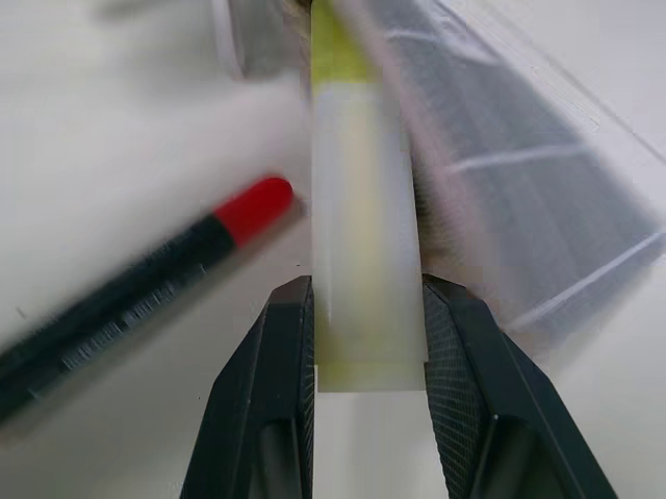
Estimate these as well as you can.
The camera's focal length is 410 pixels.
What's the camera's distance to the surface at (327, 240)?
3.7 in
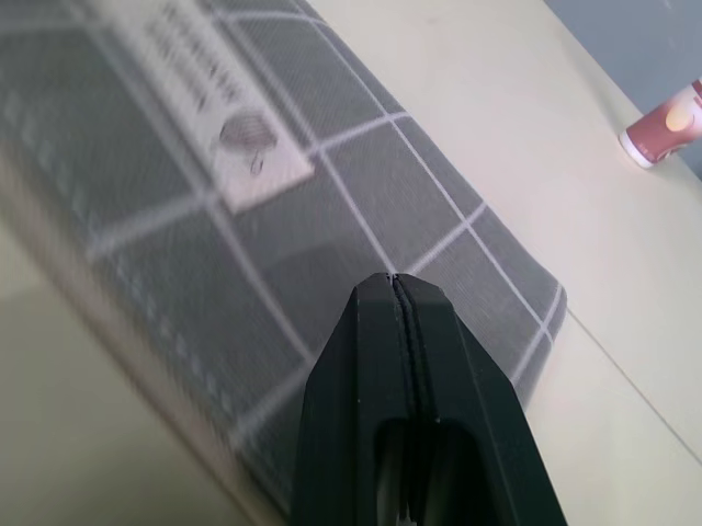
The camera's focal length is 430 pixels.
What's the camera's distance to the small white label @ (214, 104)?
4.0 in
